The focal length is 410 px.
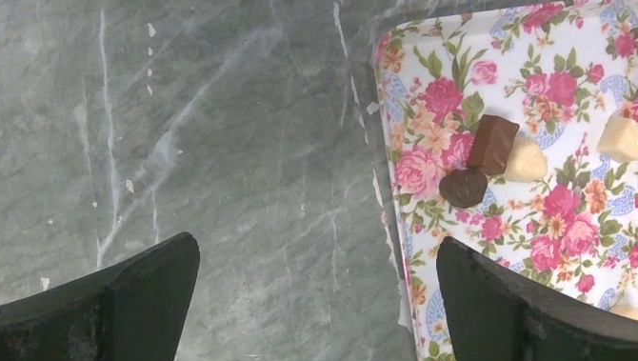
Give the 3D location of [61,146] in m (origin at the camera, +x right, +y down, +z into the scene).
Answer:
(-0.132, -0.017, 0.214)

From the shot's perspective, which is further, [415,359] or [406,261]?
[415,359]

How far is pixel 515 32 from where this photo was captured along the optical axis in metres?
0.263

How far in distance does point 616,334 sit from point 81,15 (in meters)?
0.246

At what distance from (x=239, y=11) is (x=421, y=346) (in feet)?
0.782

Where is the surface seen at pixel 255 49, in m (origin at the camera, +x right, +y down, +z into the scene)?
(-0.035, -0.073, 0.231)

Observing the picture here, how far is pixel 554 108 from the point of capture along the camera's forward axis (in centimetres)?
27.7

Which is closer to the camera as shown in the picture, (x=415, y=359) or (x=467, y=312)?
(x=467, y=312)

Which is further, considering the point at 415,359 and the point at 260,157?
the point at 415,359

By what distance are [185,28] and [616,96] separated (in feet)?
0.964

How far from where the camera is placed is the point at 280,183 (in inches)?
9.56

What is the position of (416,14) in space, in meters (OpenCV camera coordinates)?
(0.060, -0.101, 0.251)

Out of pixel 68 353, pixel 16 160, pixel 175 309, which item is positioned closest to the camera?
pixel 68 353

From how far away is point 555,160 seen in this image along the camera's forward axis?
0.924 feet

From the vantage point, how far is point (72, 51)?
0.211 meters

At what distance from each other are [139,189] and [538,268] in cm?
27.0

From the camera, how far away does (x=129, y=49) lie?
216mm

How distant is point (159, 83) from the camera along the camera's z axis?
0.222 metres

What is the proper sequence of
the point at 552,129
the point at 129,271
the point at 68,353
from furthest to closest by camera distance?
the point at 552,129 → the point at 129,271 → the point at 68,353

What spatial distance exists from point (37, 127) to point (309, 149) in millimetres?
140

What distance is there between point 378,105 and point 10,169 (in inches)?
7.87

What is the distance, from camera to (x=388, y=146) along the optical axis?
24.3 cm

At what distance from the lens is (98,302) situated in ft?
0.287
